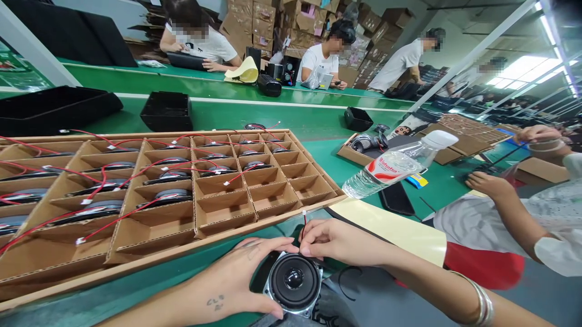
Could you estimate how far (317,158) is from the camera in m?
0.458

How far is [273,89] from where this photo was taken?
824mm

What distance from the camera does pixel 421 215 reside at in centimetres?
35.5

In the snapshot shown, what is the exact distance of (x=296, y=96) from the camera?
4.604ft

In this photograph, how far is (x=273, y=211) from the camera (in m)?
0.213

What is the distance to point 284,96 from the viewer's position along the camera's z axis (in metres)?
1.314

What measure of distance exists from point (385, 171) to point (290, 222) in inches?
8.31

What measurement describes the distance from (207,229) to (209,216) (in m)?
0.075

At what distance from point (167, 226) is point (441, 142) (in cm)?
44.7

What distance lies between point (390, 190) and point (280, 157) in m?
0.355

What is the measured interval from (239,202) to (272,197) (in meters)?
0.069

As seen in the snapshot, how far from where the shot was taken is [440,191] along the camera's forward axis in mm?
458

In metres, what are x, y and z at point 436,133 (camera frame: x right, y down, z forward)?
(0.207, -0.057, 0.200)

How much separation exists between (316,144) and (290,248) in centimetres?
40.3

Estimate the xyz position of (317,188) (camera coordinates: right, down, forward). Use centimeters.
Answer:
(5.9, 7.3, 30.7)

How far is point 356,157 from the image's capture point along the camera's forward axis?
0.436m

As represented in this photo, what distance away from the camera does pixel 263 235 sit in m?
0.244

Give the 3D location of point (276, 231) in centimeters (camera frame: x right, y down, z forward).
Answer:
(-2.5, 16.0, 25.0)
